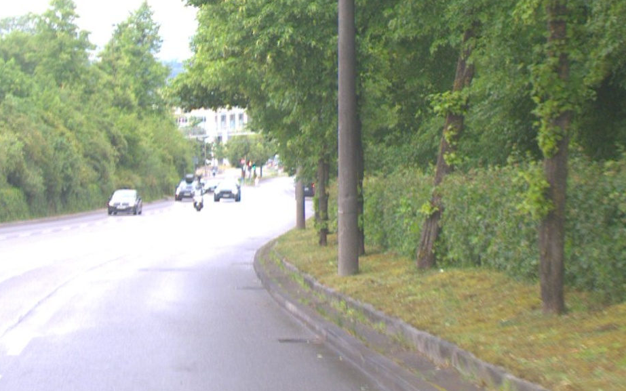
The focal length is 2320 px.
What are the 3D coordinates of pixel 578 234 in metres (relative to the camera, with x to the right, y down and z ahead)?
(2.33, 0.35, 20.66)

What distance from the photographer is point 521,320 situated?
21.4 m

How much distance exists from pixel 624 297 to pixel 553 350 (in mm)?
3038

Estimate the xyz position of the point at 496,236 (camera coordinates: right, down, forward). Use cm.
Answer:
(220, 49, 2805)

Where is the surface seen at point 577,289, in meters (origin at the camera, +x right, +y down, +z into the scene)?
(2.33, 0.83, 20.67)

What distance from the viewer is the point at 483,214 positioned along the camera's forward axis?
28928mm

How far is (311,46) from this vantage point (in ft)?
125

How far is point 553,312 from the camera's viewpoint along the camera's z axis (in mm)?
21514

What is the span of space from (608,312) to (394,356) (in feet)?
6.38

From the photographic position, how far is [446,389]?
1762cm

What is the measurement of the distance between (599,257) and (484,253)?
944cm

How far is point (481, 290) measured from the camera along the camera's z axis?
26.2 m

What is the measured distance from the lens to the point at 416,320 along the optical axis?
23.8m

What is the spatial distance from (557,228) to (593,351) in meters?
6.78

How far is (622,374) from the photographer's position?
601 inches

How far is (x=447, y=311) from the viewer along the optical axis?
24.0m
